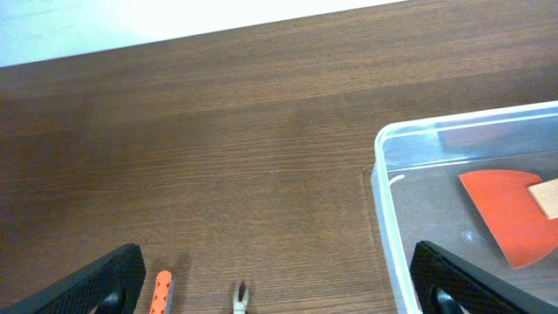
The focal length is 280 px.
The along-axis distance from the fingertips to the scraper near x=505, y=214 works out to 0.164 meters.
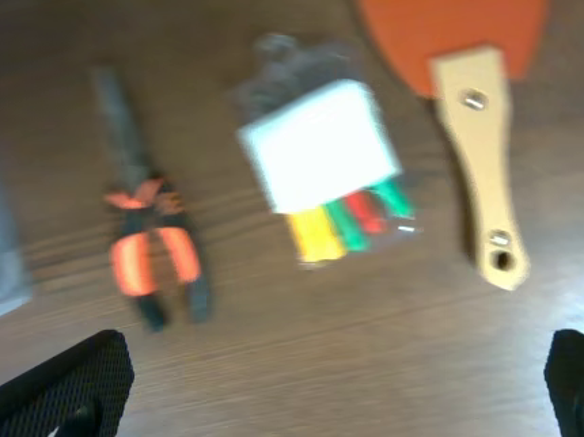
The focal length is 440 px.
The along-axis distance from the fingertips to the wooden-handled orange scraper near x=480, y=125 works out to 0.155 meters.
